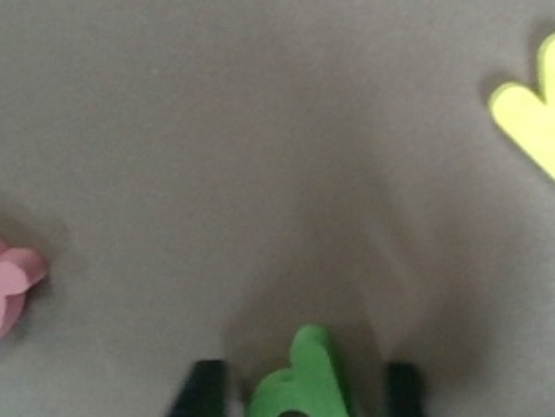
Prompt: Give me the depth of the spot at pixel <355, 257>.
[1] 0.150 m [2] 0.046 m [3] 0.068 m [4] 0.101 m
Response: [1] 0.150 m

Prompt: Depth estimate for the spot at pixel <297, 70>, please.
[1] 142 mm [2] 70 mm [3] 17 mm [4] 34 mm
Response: [1] 142 mm

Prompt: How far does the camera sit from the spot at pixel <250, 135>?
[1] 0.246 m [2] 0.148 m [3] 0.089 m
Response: [2] 0.148 m

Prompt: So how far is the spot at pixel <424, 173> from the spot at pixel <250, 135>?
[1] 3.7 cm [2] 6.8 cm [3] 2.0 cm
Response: [1] 3.7 cm

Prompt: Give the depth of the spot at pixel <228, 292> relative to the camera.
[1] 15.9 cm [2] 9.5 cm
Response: [1] 15.9 cm

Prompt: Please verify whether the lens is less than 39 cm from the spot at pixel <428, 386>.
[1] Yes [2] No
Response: [1] Yes

